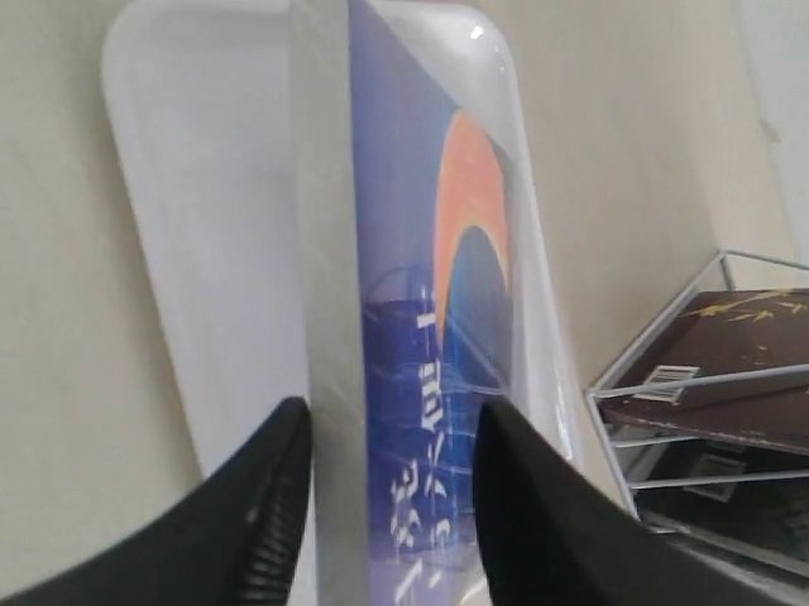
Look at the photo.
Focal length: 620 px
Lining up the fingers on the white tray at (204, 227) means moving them 69 millimetres left and 10 millimetres up.
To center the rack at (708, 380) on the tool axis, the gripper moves 165 millimetres right and 97 millimetres down.
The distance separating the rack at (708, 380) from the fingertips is 270 millimetres.
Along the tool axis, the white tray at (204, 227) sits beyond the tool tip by 115 millimetres.
